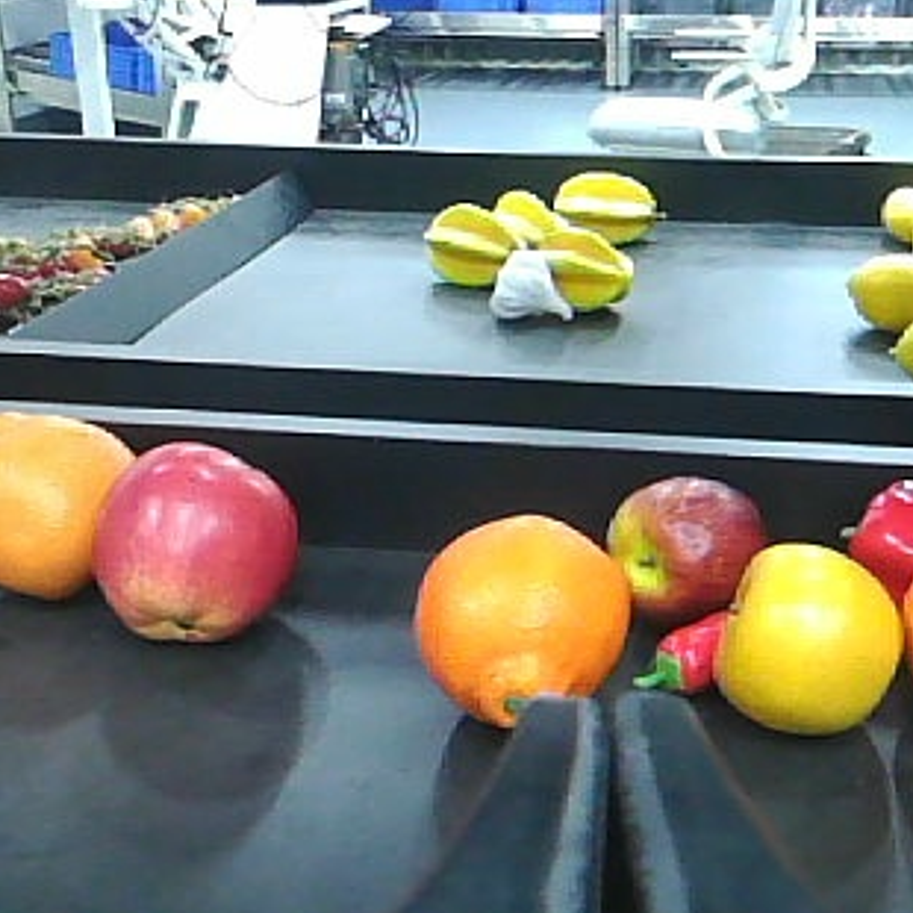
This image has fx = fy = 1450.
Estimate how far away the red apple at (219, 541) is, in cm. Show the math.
Actual size ≈ 9.2 cm
Edge pixels: (95, 541), (295, 541)
Size in the image = 295 − 95 = 200 px
Depth = focal length × actual size / size in the image = 1450 × 9.2 / 200 = 66.7 cm
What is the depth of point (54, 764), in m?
0.62
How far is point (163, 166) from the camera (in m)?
1.60
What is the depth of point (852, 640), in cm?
60.7
